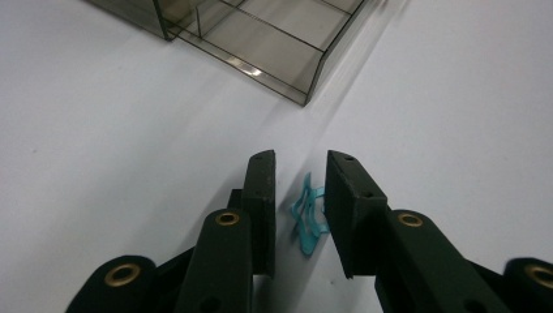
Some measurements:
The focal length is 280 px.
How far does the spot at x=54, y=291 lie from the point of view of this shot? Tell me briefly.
From the lens, the spot at x=54, y=291 is about 0.093 m away.
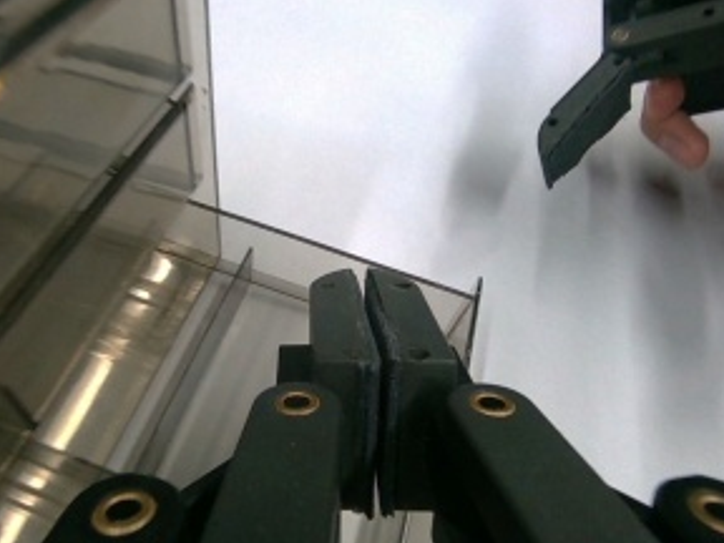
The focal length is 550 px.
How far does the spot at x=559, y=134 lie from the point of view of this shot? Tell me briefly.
From the lens, the spot at x=559, y=134 is about 0.180 m away.
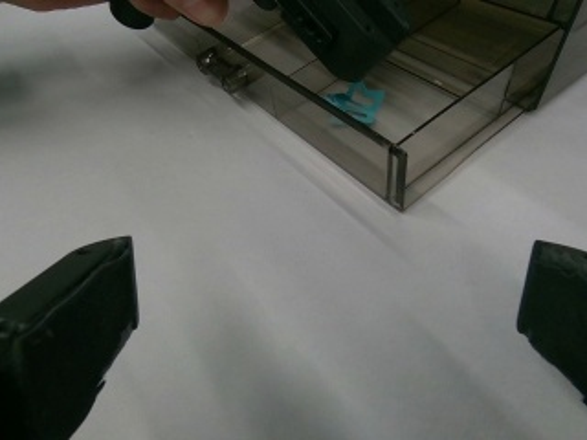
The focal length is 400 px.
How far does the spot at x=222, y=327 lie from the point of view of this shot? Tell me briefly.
From the lens, the spot at x=222, y=327 is about 0.133 m away.
